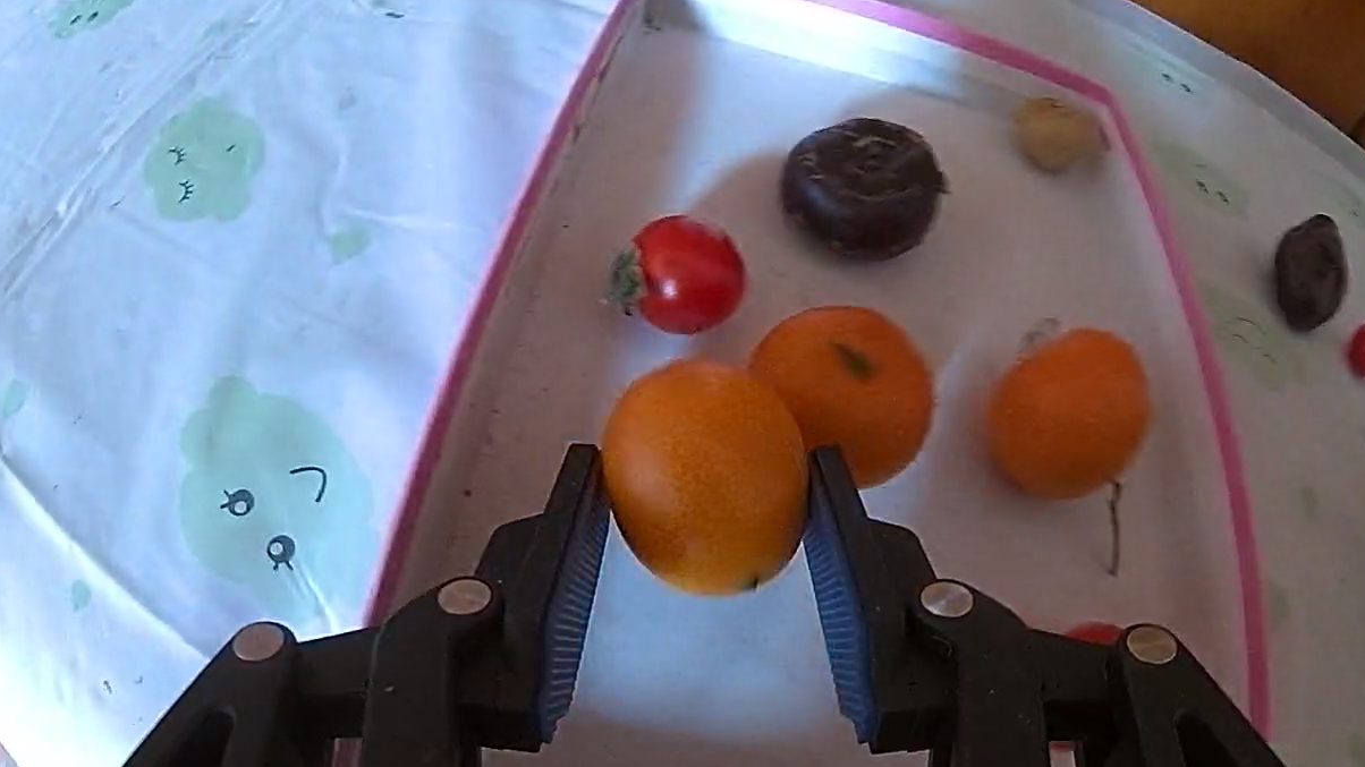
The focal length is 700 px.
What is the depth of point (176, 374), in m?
0.14
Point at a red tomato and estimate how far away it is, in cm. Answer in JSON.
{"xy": [678, 271], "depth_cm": 14.9}
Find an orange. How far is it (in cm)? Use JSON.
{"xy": [854, 383], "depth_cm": 12.5}
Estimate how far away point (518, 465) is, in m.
0.14
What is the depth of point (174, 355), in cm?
14.1
